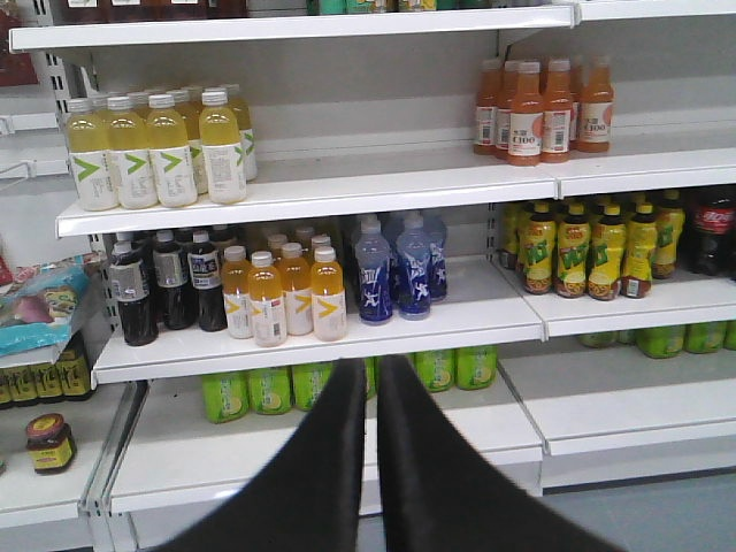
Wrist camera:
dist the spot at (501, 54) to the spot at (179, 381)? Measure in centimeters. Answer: 110.0 centimeters
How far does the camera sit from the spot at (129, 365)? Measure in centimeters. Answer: 110.6 centimeters
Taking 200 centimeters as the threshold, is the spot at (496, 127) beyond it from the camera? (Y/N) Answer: N
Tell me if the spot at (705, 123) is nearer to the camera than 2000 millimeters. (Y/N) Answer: Y
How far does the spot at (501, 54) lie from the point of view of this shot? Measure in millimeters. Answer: 1277 millimeters
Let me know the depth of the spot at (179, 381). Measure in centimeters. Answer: 144.0 centimeters
